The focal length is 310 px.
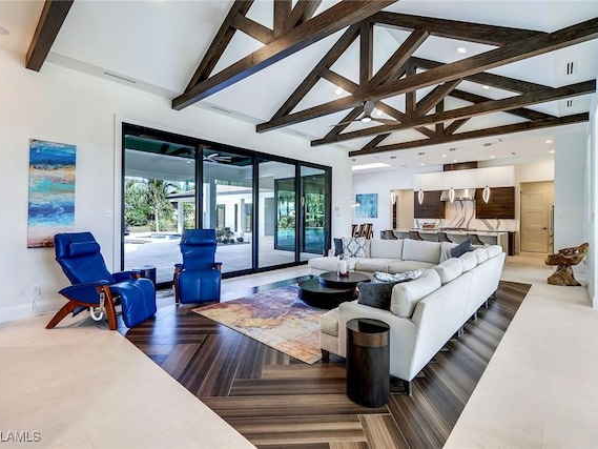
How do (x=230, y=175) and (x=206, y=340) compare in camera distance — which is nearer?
(x=206, y=340)

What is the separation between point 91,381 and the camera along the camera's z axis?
99.7 inches

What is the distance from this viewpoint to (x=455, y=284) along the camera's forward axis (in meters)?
2.84

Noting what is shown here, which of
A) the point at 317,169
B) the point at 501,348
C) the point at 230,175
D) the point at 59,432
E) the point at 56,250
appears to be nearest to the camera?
the point at 59,432

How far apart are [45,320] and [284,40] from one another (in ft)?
14.8

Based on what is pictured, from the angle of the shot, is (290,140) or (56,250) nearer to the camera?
(56,250)

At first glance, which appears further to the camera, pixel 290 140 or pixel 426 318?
pixel 290 140

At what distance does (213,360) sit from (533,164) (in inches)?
446

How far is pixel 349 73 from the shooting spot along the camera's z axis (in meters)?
6.42

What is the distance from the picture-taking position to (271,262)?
25.3ft

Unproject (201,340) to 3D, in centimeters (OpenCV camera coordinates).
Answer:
(-105, 125, 334)

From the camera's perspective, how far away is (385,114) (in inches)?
283

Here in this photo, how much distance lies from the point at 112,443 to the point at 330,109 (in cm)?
532

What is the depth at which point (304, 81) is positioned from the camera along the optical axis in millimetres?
6210

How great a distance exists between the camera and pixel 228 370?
8.91 feet

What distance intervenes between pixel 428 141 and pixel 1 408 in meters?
8.40

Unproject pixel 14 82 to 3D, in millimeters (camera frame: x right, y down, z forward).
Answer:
(-3619, -1805, 3963)

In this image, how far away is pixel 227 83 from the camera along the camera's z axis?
4431 mm

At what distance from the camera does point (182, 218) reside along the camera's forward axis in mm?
5935

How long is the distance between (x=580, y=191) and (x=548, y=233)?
3801mm

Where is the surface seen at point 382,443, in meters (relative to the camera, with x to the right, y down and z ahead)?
(0.50, 1.32, 1.84)

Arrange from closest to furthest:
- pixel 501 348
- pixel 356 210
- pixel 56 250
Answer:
pixel 501 348 → pixel 56 250 → pixel 356 210

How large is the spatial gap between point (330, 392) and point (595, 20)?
4.63m
